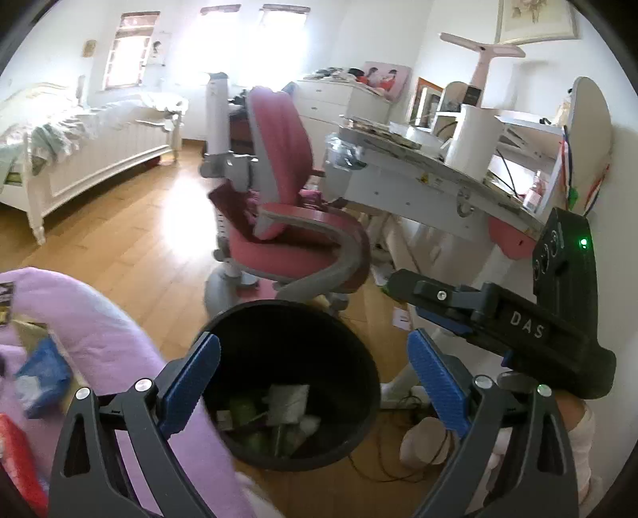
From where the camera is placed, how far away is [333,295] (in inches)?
38.80

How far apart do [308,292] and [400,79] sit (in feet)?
7.845

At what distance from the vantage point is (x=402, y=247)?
1.078m

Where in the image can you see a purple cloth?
(91, 318)

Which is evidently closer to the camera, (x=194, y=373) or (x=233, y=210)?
(x=194, y=373)

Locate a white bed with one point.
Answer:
[79, 152]

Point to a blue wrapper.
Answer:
(39, 378)

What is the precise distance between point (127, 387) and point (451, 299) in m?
0.237

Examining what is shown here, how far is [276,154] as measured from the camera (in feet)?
1.503

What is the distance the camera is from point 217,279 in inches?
33.92

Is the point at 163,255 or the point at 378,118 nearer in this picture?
the point at 163,255

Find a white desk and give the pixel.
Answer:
[418,179]

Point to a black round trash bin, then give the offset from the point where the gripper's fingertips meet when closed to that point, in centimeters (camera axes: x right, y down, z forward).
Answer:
[361,382], offset (7.8, 15.7, 23.4)

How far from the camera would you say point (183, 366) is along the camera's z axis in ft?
0.264

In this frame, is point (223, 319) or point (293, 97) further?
point (293, 97)

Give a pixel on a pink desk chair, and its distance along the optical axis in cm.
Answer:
(294, 223), 48.0 cm

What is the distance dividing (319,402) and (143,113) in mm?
2306

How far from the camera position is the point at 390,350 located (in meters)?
0.953

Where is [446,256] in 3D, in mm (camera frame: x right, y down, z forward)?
(558, -40, 925)

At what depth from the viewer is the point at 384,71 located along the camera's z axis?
185.5 centimetres

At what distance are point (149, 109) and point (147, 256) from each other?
1465 millimetres

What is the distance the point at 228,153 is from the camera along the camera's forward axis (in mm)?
628

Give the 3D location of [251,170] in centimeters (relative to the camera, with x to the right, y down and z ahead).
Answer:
(-15.0, -22.8, 54.7)
